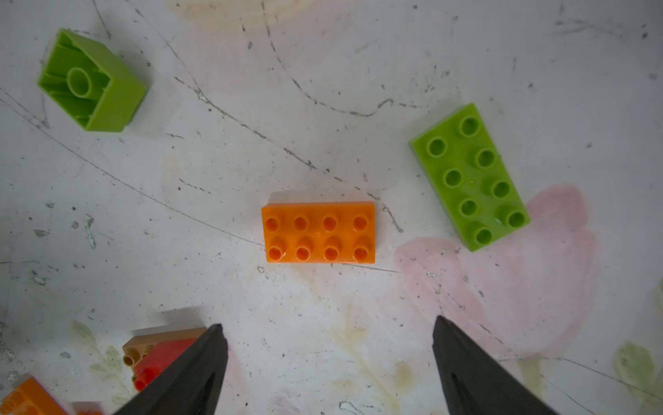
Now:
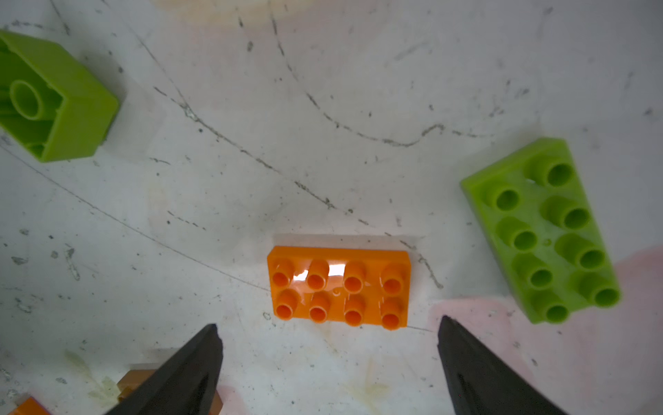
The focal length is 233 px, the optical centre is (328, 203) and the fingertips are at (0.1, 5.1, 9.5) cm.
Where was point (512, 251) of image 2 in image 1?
[447, 190]
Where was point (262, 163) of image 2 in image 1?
[258, 134]
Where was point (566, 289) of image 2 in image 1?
[489, 218]
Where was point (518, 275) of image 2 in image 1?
[453, 208]
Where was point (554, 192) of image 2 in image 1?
[472, 142]
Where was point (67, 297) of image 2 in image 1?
[81, 266]
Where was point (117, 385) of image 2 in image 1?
[120, 353]
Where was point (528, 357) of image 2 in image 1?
[476, 289]
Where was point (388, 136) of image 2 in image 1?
[353, 109]
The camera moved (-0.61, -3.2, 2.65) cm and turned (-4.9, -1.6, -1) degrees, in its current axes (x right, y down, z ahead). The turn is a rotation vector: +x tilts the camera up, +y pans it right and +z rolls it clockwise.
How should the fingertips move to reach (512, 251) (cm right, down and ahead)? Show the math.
Match in image 1: (447, 190)
Lens distortion: small
Without the rotation = (447, 190) rotated by (4.9, 1.6, 1) degrees = (457, 172)
Disparity in y = 172 − 251 = -79 px
Pixels from centre = 172 − 203 = -31 px
Depth = (focal length × move down − pixels from centre × move ahead) / disparity = (233 × (-3.2) − (-31) × 2.65) / (-79) = (-745.6 − (-82.15)) / (-79) = -663.45 / (-79) = 8.4 cm
Right of the camera = (x − centre x) × depth / focal length = (512 − 328) × 8.4 / 233 = 6.6 cm
Down from the camera = (y − centre y) × depth / focal length = (251 − 203) × 8.4 / 233 = 1.7 cm
From the fingertips = (right, down, depth) − fingertips = (6.6, 1.7, 8.4) − (0.1, 5.1, 9.5) = (6.5, -3.4, -1.1) cm
Between the fingers? no
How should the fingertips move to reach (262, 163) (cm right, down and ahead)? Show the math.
Match in image 1: (258, 134)
Lens distortion: small
Without the rotation = (258, 134) rotated by (4.9, 1.6, 1) degrees = (264, 111)
Disparity in y = 111 − 163 = -52 px
Pixels from centre = 111 − 203 = -92 px
Depth = (focal length × move down − pixels from centre × move ahead) / disparity = (233 × (-3.2) − (-92) × 2.65) / (-52) = (-745.6 − (-243.8)) / (-52) = -501.8 / (-52) = 9.7 cm
Right of the camera ≈ -2.7 cm
Down from the camera ≈ -1.5 cm
From the fingertips = (right, down, depth) − fingertips = (-2.7, -1.5, 9.7) − (0.1, 5.1, 9.5) = (-2.8, -6.6, 0.2) cm
Between the fingers? no
